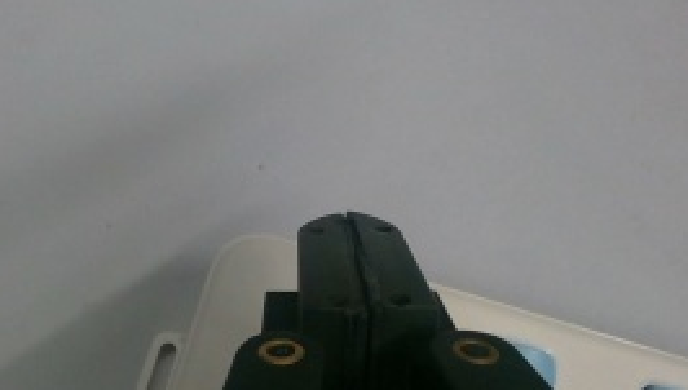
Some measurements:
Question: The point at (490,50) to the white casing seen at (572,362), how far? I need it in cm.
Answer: It comes to 12.1 centimetres.

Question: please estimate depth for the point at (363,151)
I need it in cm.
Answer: The point at (363,151) sits about 18.6 centimetres away.

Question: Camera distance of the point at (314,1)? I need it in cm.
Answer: 20.8 centimetres.

